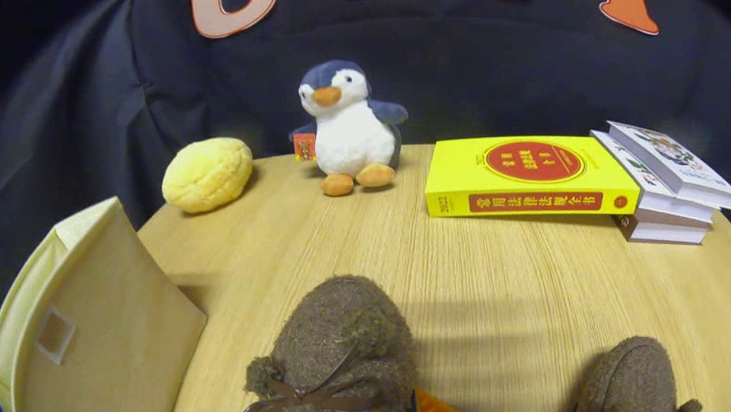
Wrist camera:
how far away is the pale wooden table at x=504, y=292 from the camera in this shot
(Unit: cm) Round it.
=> ~25cm
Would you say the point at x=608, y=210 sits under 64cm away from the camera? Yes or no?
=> yes
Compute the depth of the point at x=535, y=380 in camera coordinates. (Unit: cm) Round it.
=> ~17cm
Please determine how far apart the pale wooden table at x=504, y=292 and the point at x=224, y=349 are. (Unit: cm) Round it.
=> ~28cm
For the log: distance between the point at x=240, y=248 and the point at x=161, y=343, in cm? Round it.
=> ~20cm
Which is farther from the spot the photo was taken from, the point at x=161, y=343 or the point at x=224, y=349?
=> the point at x=224, y=349
